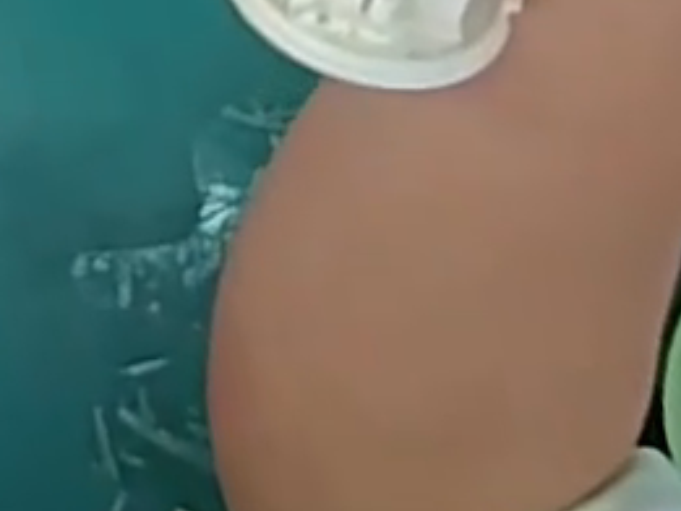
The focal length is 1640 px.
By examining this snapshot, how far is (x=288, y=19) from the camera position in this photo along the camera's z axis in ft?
0.68

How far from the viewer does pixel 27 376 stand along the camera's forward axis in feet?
1.42

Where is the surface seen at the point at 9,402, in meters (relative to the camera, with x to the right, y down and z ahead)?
(-0.089, 0.040, 0.435)

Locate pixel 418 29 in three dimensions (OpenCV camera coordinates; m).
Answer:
(0.010, -0.028, 0.210)

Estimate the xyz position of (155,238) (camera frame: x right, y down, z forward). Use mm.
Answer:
(-48, -4, 429)

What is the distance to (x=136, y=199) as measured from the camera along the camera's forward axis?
0.43 m

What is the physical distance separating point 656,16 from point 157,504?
0.25m

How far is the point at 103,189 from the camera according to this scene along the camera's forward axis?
42.6 centimetres

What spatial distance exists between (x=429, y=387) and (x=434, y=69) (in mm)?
106

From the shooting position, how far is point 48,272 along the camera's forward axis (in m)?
0.43

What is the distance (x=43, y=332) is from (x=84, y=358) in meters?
0.01

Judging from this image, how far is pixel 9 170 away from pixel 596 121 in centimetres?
22.3

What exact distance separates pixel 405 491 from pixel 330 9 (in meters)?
0.14

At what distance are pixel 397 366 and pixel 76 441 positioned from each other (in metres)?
0.15

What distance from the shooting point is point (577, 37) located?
22.7cm

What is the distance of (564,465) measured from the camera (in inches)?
13.61

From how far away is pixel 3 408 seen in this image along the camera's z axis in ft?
1.43

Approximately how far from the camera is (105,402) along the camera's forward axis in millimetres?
431
